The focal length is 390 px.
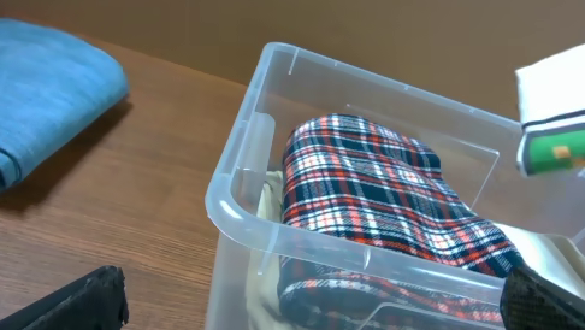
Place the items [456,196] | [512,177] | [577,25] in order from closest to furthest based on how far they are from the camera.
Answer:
1. [456,196]
2. [512,177]
3. [577,25]

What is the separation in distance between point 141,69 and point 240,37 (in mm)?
146

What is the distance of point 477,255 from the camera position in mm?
255

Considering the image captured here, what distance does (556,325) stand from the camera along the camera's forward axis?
0.072 m

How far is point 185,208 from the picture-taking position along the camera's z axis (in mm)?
356

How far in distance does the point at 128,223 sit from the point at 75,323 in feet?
0.850

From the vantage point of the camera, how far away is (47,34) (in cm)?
44.2

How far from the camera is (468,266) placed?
9.86 inches

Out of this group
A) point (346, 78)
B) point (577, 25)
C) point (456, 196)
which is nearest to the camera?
point (456, 196)

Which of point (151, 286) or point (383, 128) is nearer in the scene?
point (151, 286)

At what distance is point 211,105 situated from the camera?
1.730 feet

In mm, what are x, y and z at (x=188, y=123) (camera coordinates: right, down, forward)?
(-123, -50, 473)

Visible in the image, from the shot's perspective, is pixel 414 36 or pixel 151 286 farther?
pixel 414 36

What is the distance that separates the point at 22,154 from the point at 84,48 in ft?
0.621

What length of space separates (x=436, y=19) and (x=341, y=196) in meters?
0.391

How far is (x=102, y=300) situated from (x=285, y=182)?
9.13 inches

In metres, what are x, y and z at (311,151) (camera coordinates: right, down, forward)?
(0.016, -0.012, 0.332)

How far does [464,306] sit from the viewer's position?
0.198m

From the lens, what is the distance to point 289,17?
1.822 ft

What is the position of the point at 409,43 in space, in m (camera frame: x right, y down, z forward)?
(0.174, -0.180, 0.563)

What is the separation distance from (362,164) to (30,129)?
0.263 meters

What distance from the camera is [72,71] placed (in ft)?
1.304

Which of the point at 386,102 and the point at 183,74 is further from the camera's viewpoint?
the point at 183,74
